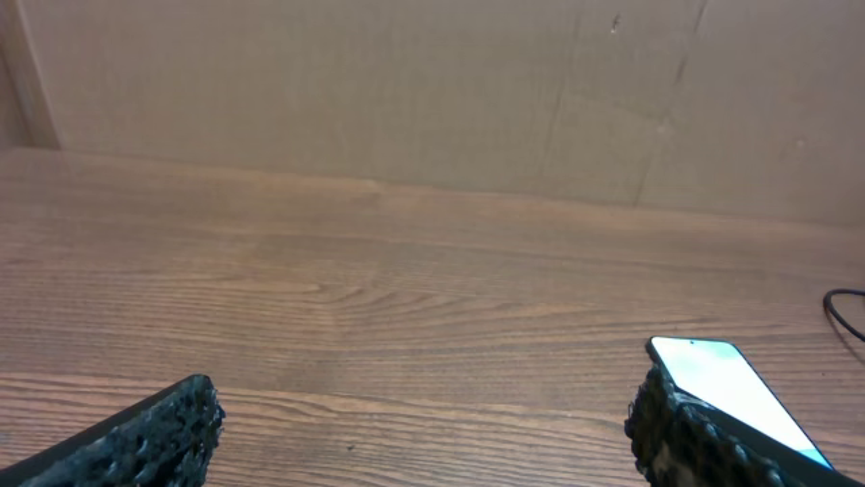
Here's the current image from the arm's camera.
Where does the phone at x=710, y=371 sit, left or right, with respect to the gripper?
Right
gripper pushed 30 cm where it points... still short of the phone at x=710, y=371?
No
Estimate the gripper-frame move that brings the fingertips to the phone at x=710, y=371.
Right 21.8 cm, down 16.8 cm, forward 19.4 cm
